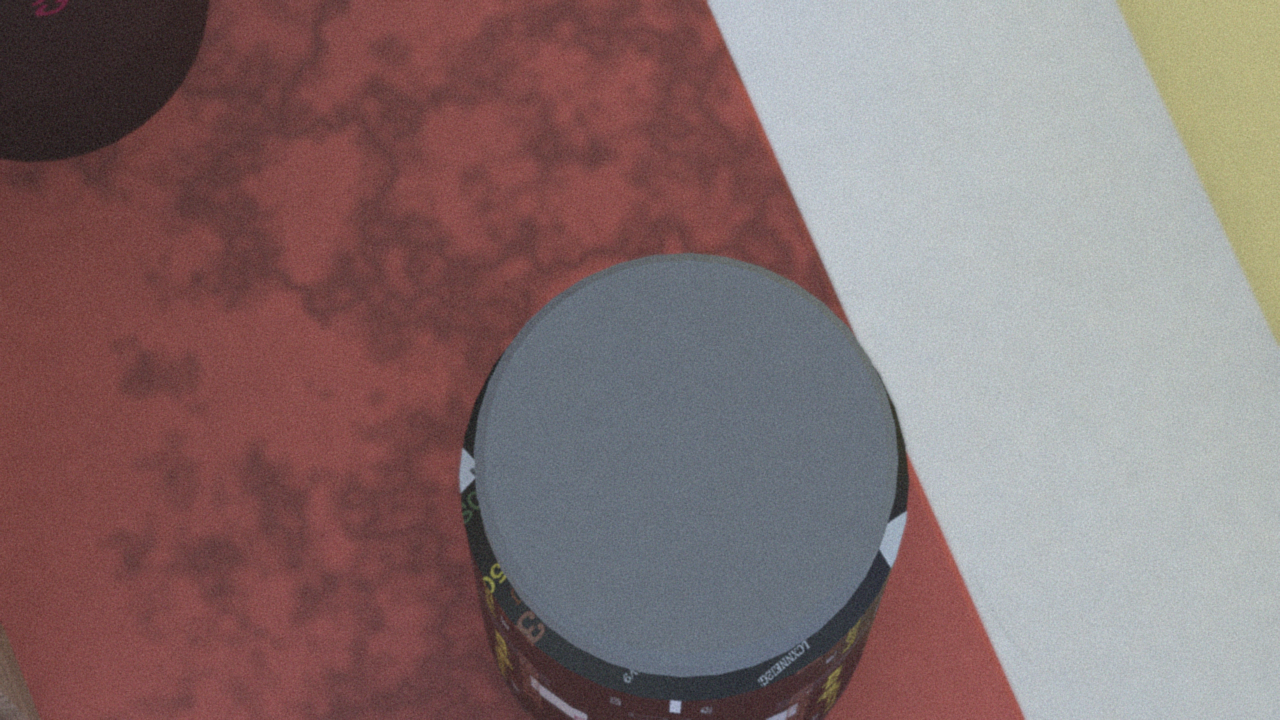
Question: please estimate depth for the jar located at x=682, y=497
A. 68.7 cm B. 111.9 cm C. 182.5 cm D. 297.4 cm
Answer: A

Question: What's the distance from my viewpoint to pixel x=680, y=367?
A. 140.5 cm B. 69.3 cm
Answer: B

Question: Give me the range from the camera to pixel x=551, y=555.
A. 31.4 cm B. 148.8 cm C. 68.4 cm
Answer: C

